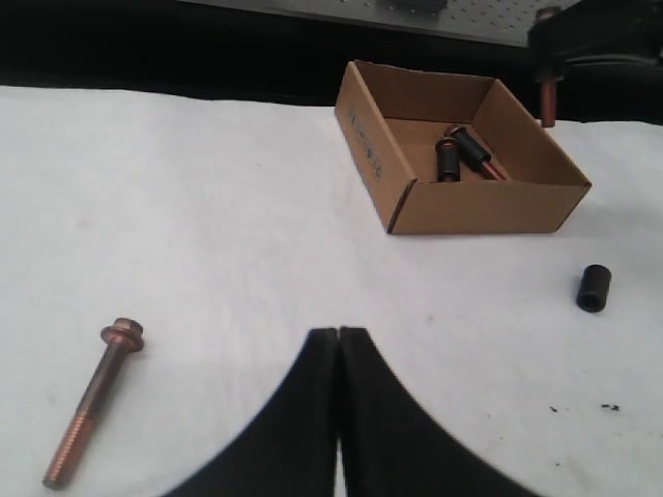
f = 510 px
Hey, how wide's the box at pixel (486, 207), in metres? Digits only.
0.184
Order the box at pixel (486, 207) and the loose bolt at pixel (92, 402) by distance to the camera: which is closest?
loose bolt
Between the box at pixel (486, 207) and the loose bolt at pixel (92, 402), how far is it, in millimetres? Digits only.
274
